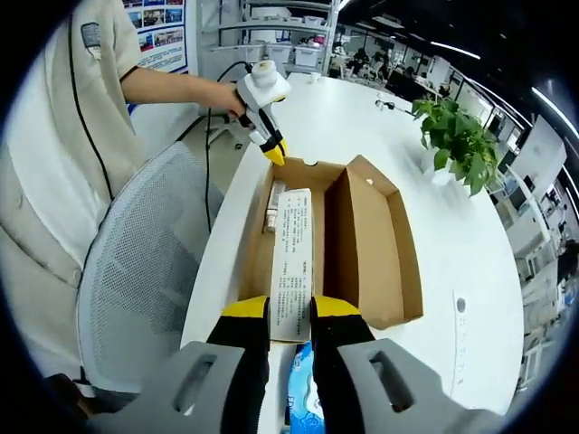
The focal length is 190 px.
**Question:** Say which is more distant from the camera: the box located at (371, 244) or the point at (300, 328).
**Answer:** box located at (371, 244)

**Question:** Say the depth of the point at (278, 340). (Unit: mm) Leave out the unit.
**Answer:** 103

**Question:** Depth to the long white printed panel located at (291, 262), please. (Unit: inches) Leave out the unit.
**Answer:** 4.9

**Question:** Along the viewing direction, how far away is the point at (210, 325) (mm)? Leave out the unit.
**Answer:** 252

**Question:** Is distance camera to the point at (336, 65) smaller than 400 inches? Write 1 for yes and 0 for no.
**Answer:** 1

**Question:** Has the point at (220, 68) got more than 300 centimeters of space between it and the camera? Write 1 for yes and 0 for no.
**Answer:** 0

